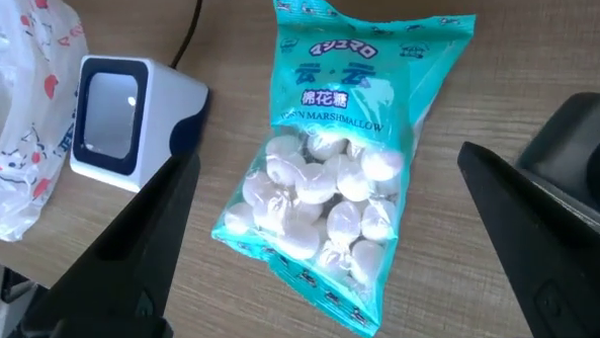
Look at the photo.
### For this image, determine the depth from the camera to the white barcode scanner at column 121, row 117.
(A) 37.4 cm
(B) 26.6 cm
B

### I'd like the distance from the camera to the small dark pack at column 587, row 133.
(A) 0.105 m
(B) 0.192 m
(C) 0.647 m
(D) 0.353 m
A

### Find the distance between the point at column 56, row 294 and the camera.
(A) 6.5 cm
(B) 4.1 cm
A

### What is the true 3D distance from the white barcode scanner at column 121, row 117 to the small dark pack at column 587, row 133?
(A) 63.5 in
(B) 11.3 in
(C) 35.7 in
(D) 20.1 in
B

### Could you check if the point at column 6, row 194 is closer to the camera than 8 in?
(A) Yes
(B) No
B

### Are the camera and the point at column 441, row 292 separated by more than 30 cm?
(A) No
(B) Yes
A

